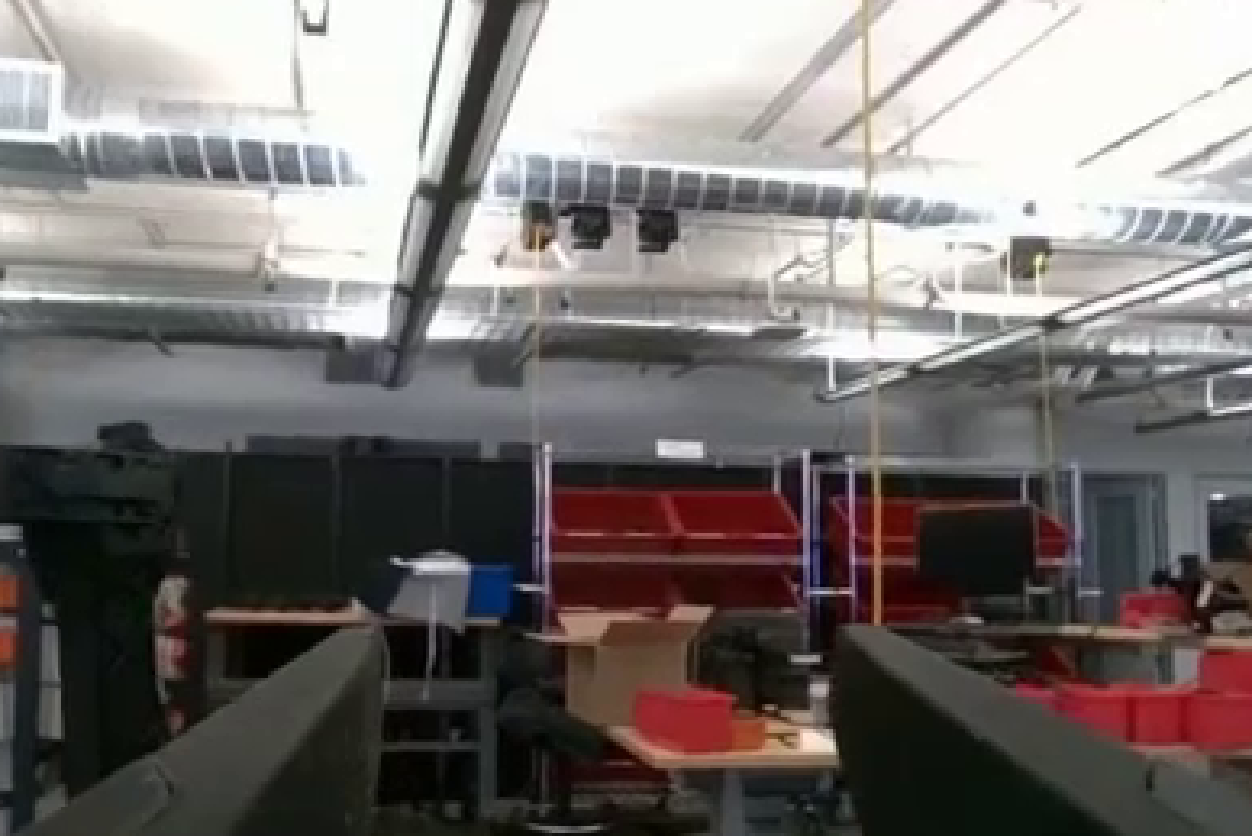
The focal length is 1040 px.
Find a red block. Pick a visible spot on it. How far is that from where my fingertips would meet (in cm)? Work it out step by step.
Where the fingertips would meet: pixel (606, 665), depth ≈ 10.9 cm
Red block: pixel (682, 714), depth ≈ 241.4 cm
Forward = object depth − fingertip depth = 241.4 − 10.9 = 230.5 cm
Right of the fingertips ≈ 40.0 cm
Down from the fingertips ≈ 50.8 cm
Straight-line distance = √(forward² + right² + down²) = √(230.5² + 40.0² + 50.8²) = 239.4 cm
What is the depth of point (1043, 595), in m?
4.075
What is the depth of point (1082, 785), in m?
0.069
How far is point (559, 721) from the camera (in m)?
3.479
